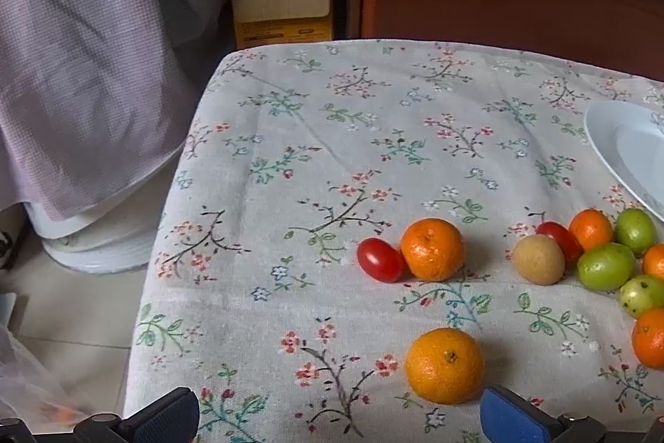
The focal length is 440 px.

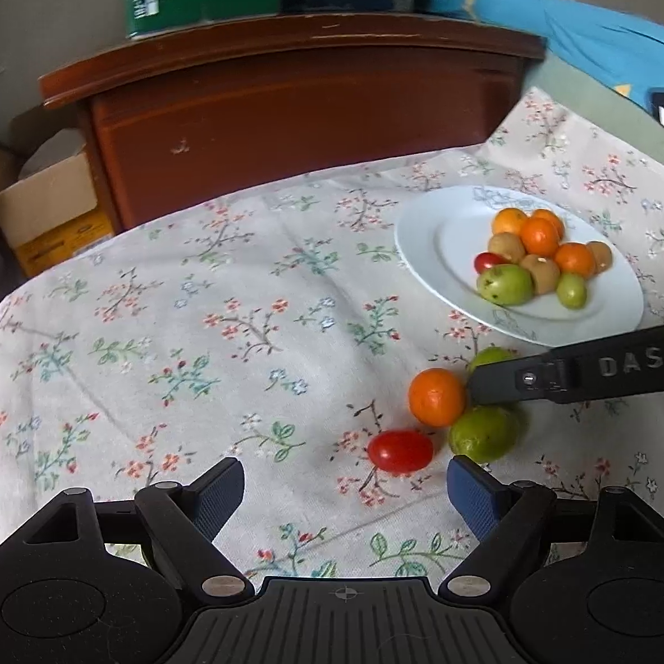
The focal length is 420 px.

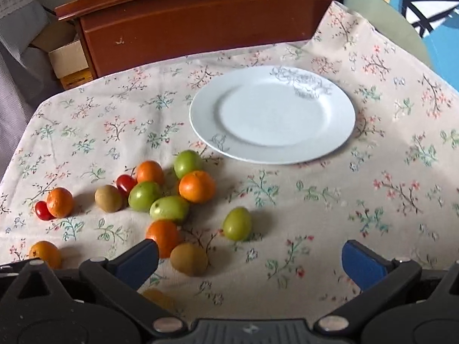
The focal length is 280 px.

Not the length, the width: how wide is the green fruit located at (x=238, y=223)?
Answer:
Approx. 25 mm
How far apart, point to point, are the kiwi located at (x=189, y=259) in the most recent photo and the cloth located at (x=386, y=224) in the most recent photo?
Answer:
Approx. 177 mm
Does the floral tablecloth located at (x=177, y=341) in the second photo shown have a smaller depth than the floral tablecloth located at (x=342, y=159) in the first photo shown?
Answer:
Yep
